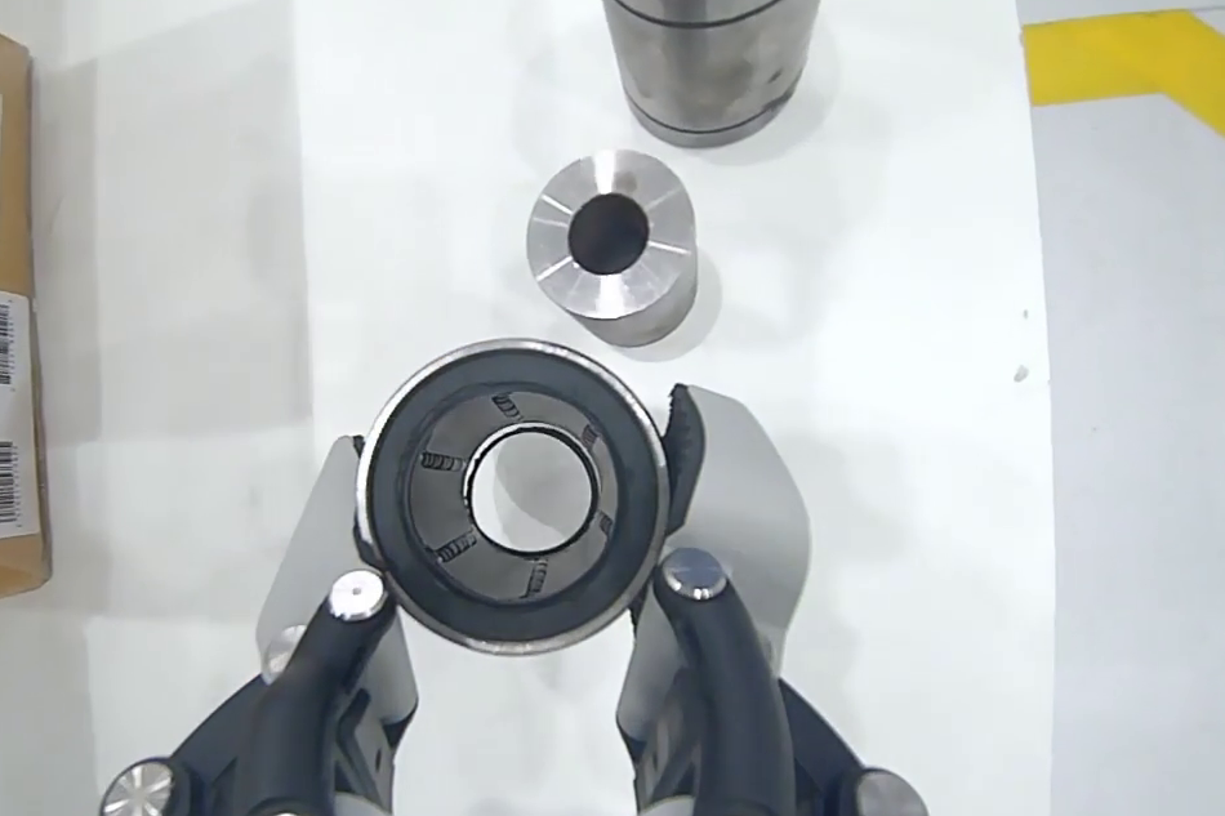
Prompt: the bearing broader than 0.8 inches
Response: yes

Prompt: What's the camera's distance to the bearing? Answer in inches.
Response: 3.9 inches

